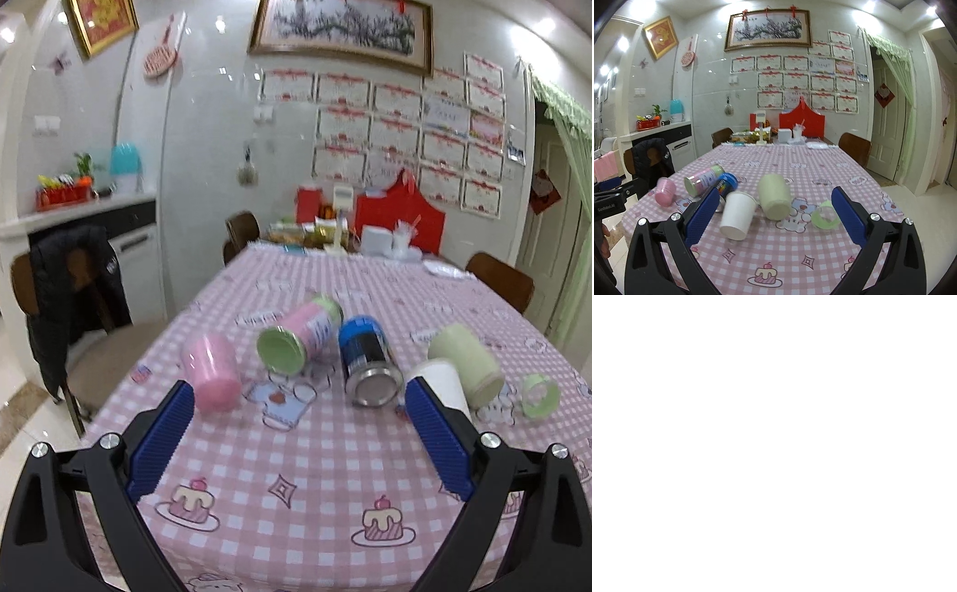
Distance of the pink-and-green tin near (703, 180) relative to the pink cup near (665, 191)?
12.6 centimeters
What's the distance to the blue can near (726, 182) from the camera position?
34.7 centimeters
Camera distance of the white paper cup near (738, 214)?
24.4 centimeters
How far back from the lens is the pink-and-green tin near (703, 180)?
36.6 centimeters
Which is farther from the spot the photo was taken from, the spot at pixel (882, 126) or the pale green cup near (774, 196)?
the spot at pixel (882, 126)
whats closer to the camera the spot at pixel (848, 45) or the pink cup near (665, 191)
the pink cup near (665, 191)
